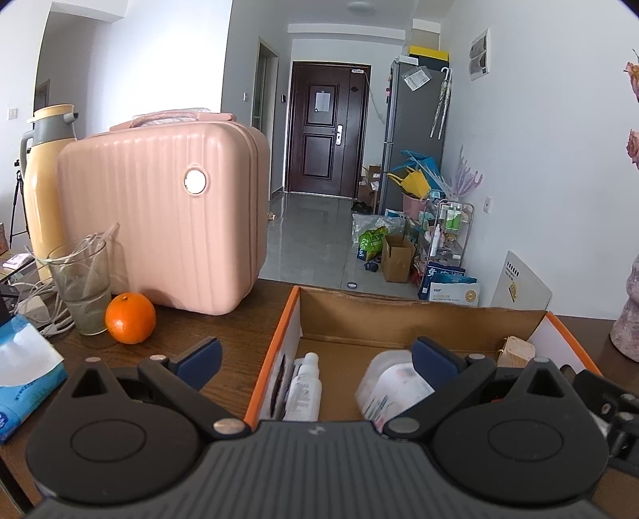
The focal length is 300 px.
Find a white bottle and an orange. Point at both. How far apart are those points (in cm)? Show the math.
White bottle: at (304, 393), depth ≈ 23.6 cm
Orange: at (129, 317), depth ≈ 27.9 cm
Difference in the image plane ≈ 20.3 cm
Depth difference = 27.9 − 23.6 = 4.3 cm
Total distance = √(difference in the image plane² + depth difference²) = √(20.3² + 4.3²) = 20.8 cm
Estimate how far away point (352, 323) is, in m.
0.332
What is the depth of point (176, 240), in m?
0.308
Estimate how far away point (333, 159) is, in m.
4.343
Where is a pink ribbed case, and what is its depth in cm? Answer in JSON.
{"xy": [194, 253], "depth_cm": 31.4}
